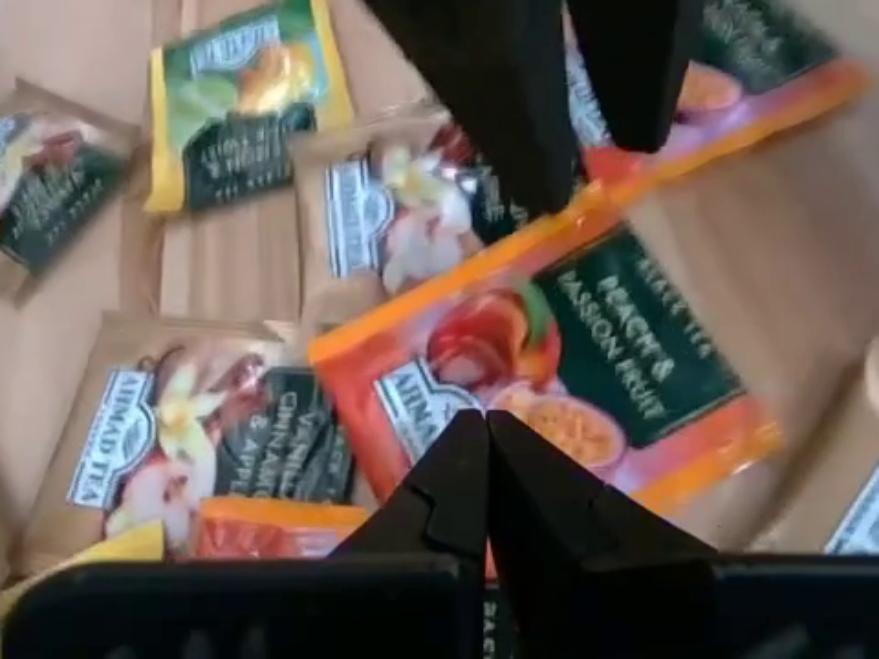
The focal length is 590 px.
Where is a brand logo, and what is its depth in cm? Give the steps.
Location: (121, 436)
Opposite edges: (97, 507), (144, 372)
Span in pixels = sqrt((144 - 97)^2 + (507 - 372)^2) = 143 px
Physical span ≈ 3.3 cm
Depth = focal length * physical span / span in pixels = 590 * 3.3 / 143 = 13.6 cm
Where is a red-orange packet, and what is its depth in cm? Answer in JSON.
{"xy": [553, 335], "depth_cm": 12.5}
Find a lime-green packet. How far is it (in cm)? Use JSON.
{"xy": [248, 79], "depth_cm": 18.7}
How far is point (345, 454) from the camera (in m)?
0.126
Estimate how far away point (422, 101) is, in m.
0.169
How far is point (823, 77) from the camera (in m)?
0.142
